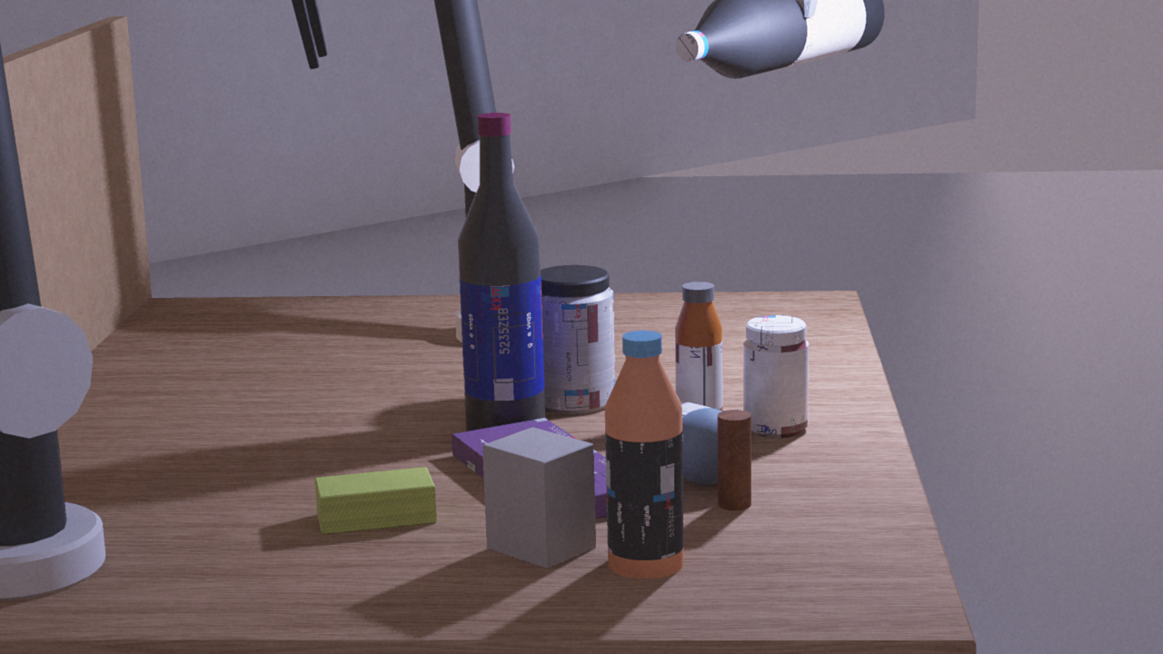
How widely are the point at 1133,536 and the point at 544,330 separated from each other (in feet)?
5.355

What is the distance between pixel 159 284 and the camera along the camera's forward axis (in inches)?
194.35

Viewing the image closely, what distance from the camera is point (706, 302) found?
1.776 meters

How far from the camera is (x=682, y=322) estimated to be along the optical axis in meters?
1.780

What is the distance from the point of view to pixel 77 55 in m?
2.068

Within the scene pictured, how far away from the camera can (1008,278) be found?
15.680 feet

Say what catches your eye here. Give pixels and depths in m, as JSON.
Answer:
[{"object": "box", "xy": [540, 497], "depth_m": 1.462}, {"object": "cylinder", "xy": [734, 460], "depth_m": 1.574}]

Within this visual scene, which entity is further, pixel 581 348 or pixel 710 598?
pixel 581 348

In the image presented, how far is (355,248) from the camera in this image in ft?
17.342

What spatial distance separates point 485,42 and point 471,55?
374.5cm

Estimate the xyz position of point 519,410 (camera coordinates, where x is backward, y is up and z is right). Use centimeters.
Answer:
(-176.8, -7.8, -5.8)

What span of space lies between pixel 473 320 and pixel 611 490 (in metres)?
0.351

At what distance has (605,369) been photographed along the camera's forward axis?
72.54 inches

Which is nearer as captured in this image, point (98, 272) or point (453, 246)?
point (98, 272)

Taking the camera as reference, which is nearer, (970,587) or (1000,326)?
(970,587)

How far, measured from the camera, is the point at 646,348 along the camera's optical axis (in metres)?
1.419

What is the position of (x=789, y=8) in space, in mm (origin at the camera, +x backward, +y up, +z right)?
(-2023, 340, 221)

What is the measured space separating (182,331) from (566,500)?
836 mm
